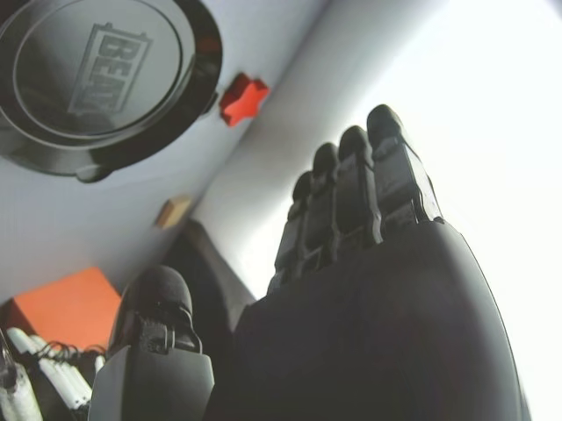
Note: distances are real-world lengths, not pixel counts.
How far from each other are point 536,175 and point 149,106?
0.354 meters

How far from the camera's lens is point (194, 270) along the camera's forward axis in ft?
1.990

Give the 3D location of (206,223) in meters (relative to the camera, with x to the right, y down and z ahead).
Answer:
(-0.146, 0.008, 0.458)

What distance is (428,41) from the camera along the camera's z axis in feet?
0.856

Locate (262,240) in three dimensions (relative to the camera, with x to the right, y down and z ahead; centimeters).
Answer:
(-5.2, 3.4, 43.1)

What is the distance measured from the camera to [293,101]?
328 mm

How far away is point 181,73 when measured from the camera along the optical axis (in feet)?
0.698

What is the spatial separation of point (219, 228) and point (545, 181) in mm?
410

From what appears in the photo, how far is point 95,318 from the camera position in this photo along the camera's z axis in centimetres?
35.6

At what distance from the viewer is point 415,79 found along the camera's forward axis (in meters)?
0.278

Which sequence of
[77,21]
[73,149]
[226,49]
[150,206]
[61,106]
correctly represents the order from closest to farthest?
1. [77,21]
2. [61,106]
3. [73,149]
4. [226,49]
5. [150,206]

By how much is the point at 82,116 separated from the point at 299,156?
0.226 meters

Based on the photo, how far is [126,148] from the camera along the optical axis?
0.742ft

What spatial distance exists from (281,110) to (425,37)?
162 millimetres

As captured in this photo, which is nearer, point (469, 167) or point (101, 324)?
point (469, 167)

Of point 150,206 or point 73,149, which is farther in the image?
point 150,206

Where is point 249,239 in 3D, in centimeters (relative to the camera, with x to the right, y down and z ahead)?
(-7.3, 3.2, 43.8)

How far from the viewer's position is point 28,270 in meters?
0.291

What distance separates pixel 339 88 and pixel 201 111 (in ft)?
0.494

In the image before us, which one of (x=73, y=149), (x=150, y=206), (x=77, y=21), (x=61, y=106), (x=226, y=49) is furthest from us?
(x=150, y=206)

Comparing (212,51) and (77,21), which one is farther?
(212,51)

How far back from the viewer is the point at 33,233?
253mm

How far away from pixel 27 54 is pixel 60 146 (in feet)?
0.213
